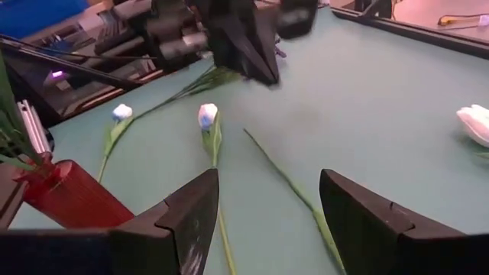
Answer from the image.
To tap the red vase on the edge nearest to the gripper, which edge should the gripper aim for, left or right as seen by the camera? right
If someone crossed the red vase over to the gripper's opposite side, would it move left or right as seen by the camera? right
